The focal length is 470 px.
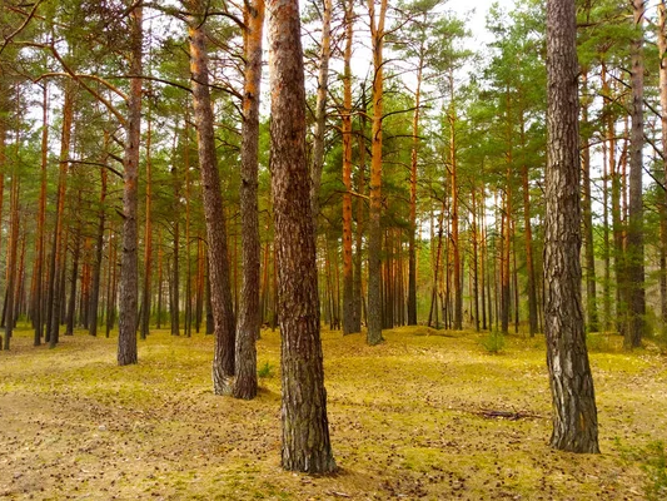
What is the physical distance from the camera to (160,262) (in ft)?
93.4

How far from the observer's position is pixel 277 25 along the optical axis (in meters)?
4.45

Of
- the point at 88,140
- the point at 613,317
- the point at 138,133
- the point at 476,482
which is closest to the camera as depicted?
the point at 476,482

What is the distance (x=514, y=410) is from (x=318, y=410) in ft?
15.5

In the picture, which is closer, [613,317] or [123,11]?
[123,11]

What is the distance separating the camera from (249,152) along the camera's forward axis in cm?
803

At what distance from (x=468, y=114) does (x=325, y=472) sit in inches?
868

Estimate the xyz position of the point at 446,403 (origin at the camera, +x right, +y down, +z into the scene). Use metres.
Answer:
(1.97, 2.68, 8.25)

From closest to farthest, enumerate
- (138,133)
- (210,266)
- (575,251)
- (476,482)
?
(476,482) < (575,251) < (210,266) < (138,133)

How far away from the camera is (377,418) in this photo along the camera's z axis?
702 cm

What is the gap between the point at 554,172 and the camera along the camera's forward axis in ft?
17.5

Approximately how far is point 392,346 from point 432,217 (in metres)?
20.7

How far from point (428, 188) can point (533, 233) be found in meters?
6.05

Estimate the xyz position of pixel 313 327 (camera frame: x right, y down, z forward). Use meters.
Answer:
(-0.19, 0.71, 4.30)

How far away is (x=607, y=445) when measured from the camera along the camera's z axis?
566 centimetres

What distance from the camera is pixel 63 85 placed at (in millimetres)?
17607

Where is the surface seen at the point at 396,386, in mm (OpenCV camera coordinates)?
(1281, 2792, 9662)

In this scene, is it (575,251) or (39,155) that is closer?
(575,251)

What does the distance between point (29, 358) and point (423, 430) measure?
42.0ft

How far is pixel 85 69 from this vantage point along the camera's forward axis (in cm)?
1505

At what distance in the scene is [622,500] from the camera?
4.04 m

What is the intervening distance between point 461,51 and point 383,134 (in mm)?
5720

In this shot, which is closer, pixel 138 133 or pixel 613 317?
pixel 138 133
